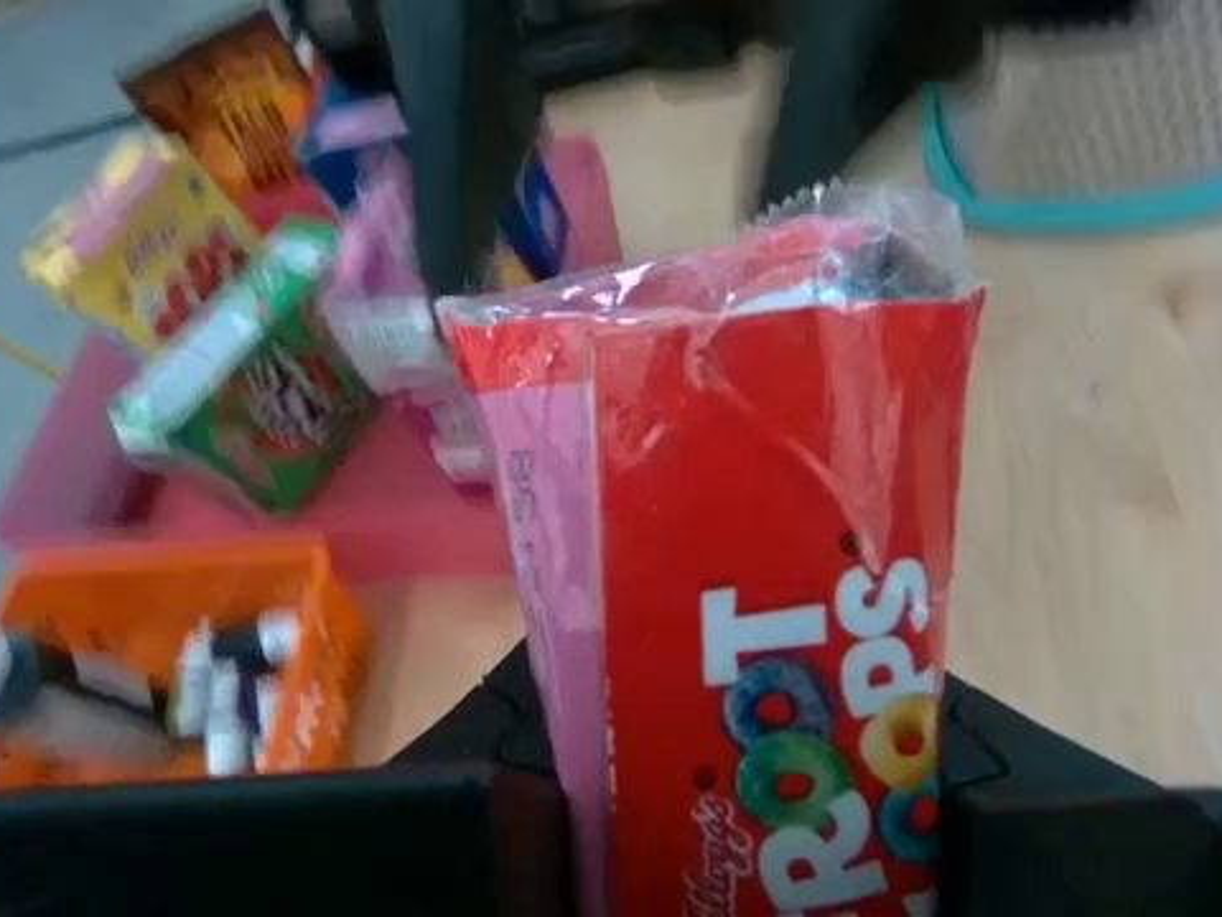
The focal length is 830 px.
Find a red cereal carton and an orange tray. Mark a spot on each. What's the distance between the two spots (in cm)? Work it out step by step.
Red cereal carton: pixel (721, 385), depth ≈ 5.7 cm
Orange tray: pixel (115, 599), depth ≈ 34.4 cm
Gap across the image ≈ 22.8 cm
Depth gap = 34.4 - 5.7 = 28.7 cm
Distance = √(gap across the image² + depth gap²) = √(22.8² + 28.7²) = 36.7 cm
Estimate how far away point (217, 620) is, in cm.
34.8
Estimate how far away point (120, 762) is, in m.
0.316
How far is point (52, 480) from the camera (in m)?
0.359
